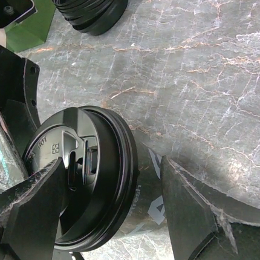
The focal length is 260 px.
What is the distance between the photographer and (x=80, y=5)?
303mm

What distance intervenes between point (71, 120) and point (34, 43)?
14.25 inches

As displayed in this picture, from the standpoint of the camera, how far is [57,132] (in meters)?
0.160

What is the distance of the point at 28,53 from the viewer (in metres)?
0.471

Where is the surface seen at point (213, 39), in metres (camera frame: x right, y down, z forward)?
(0.075, -0.081, 0.239)

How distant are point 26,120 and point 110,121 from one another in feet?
0.322

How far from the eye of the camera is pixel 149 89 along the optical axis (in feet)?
0.877

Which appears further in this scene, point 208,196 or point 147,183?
point 147,183

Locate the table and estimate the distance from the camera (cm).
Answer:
(254,79), 20.6 cm

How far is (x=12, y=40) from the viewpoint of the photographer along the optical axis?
1.501 ft

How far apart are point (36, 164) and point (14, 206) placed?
0.095 m

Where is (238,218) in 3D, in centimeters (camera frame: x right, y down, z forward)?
(2.7, 2.2, 6.7)

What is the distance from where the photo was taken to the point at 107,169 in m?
0.135

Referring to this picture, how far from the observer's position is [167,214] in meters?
0.131

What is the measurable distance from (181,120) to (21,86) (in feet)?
0.469

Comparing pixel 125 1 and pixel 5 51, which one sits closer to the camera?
pixel 5 51

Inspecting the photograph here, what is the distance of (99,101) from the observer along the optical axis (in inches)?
12.17

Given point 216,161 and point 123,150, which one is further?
point 216,161
